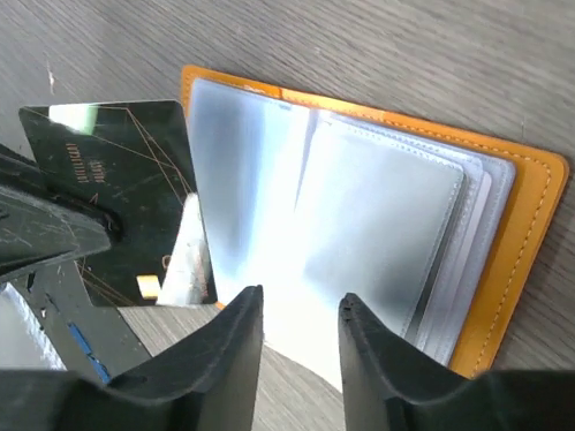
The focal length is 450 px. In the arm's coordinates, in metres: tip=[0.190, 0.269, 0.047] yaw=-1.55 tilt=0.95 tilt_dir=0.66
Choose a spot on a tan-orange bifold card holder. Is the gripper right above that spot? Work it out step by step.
Tan-orange bifold card holder: pixel (542, 171)
Where the gripper would land: (338, 286)
Error right in the image ≈ 0.064 m
Error up in the image ≈ 0.043 m
Image right, in the arm's axes = (cos(yaw), sin(yaw)) = (cos(-1.55), sin(-1.55)) = (0.021, -1.000)
Image up, in the arm's axes = (-sin(yaw), cos(yaw)) = (1.000, 0.021)
Move = error right × image right + error up × image up = 0.064 × (0.021, -1.000) + 0.043 × (1.000, 0.021) = (0.044, -0.063) m
New position = tip + move = (0.190, 0.269) + (0.044, -0.063) = (0.234, 0.206) m
Length of the move = √(0.044² + (-0.063)²) = 0.077 m
Lined up (within 0.02 m)? 0.077 ≥ 0.02, so no
